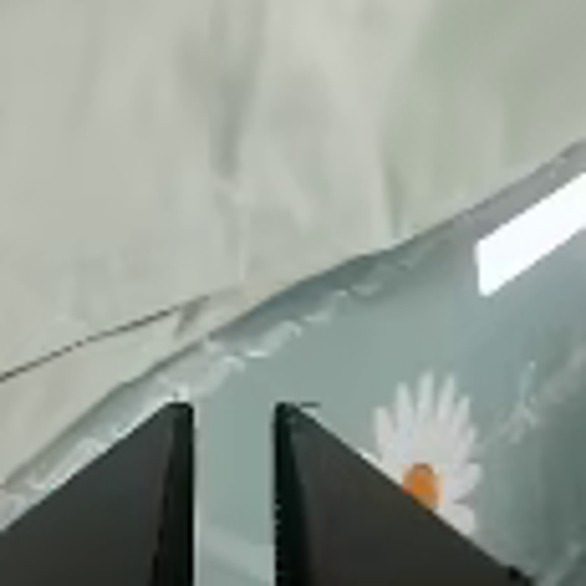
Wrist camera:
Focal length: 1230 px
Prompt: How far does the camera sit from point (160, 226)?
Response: roughly 391 mm

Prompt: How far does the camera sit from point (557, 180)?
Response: roughly 632 mm

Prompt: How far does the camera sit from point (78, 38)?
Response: roughly 354 mm

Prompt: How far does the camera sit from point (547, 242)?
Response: roughly 628 mm

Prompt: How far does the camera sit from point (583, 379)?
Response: roughly 685 mm

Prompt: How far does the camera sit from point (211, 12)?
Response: roughly 400 mm

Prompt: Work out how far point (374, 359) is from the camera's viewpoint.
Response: roughly 504 mm

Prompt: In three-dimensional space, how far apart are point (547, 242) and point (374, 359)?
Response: roughly 166 mm

